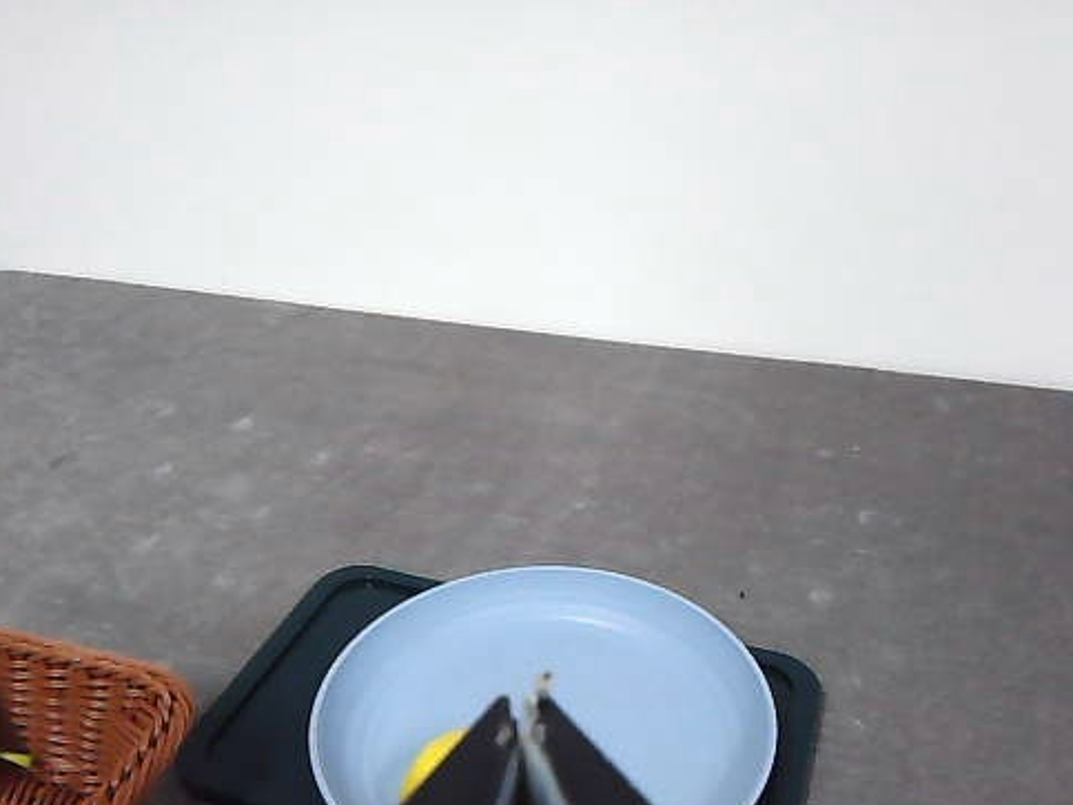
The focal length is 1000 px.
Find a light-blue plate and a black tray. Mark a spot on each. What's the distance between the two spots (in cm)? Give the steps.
Light-blue plate: pixel (661, 686), depth: about 46.4 cm
Black tray: pixel (247, 752), depth: about 45.0 cm
Offset across the image: about 19.0 cm
Depth offset = 46.4 - 45.0 = 1.4 cm
Distance = sqrt(offset across the image^2 + depth offset^2) = sqrt(19.0^2 + 1.4^2) = 19.1 cm
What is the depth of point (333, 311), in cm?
86.7
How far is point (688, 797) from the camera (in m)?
0.414
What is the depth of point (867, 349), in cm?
73.4
